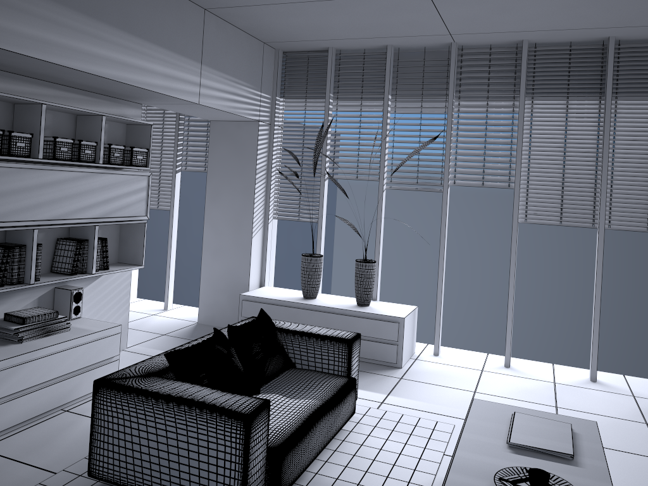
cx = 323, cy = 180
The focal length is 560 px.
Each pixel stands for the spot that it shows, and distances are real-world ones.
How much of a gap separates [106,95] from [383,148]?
265 centimetres

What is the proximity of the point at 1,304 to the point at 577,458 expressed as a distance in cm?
364

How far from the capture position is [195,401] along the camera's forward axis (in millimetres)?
2553

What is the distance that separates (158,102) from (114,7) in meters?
1.18

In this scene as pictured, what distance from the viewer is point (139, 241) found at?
4.79 meters

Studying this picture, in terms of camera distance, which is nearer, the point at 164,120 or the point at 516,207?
the point at 516,207

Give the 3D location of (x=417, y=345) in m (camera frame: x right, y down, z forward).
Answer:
(0.96, 1.69, 5.74)

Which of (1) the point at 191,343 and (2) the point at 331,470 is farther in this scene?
(1) the point at 191,343

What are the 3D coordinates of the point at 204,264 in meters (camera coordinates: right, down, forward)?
(-1.31, 0.91, 6.09)

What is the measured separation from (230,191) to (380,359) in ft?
7.69

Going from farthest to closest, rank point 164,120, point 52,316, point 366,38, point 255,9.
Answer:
1. point 164,120
2. point 366,38
3. point 255,9
4. point 52,316

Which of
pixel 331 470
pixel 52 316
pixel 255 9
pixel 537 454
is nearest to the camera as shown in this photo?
pixel 537 454

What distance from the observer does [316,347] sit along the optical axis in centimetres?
383

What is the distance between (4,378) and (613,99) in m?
5.17

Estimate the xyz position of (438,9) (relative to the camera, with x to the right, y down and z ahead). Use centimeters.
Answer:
(93, -139, 450)

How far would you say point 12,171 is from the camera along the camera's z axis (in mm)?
3525

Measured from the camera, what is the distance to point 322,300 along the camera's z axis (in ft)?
18.0

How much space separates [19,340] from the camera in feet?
11.7

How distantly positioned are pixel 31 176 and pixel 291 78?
3.17 metres

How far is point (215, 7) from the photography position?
4816mm

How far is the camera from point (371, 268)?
5307 millimetres

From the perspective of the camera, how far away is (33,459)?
9.92 feet

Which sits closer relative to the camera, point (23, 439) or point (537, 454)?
point (537, 454)
